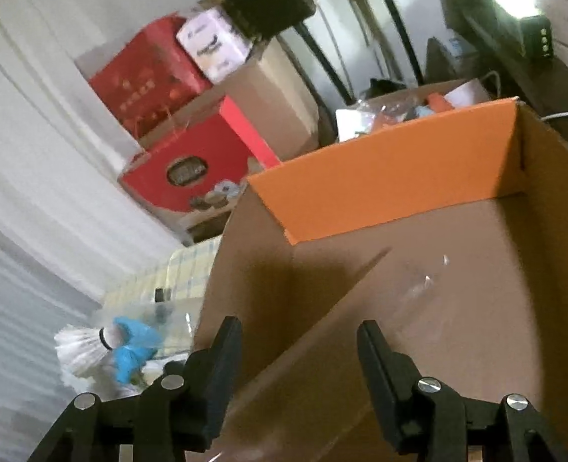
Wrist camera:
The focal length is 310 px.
(1) For the log: distance between the white shuttlecock at (81, 348) and the point at (379, 162)?
Solution: ~0.343 metres.
(2) Now determine: the point at (172, 287) or the white shuttlecock at (81, 348), which is farther from the camera?
Solution: The point at (172, 287).
(3) Guess how far the point at (346, 26) is from the lens.
Solution: ~0.784 metres.
(4) So how far away from us is the point at (432, 402) in this picture?
Solution: ~0.066 metres.
(5) For this image, determine the depth of the point at (513, 351).
Solution: ~0.151 metres.
(6) If you measured straight from the point at (513, 351) to the point at (172, 287) with a ruler, what would you get?
Solution: ~0.390 metres.
(7) Estimate the distance between the camera and the point at (270, 84).
Solution: ~0.594 metres.
